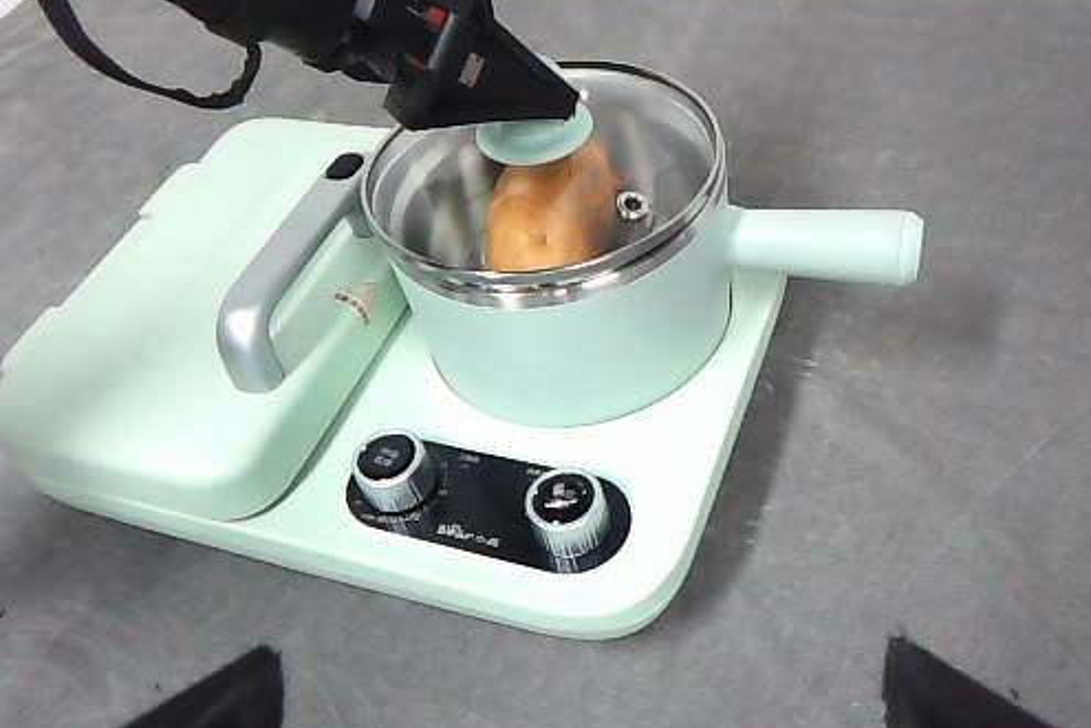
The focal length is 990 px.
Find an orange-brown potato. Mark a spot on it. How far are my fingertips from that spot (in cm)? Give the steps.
Where the fingertips would meet: at (590, 676), depth ≈ 12.3 cm
Orange-brown potato: at (547, 212), depth ≈ 42.6 cm
Ahead = object depth − fingertip depth = 42.6 − 12.3 = 30.3 cm
Right of the fingertips ≈ -1.6 cm
Down from the fingertips ≈ -12.6 cm
Distance = √(ahead² + right² + down²) = √(30.3² + (-1.6)² + (-12.6)²) = 32.9 cm
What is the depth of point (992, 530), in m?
0.448
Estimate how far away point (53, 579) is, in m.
0.520
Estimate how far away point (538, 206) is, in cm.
42.6
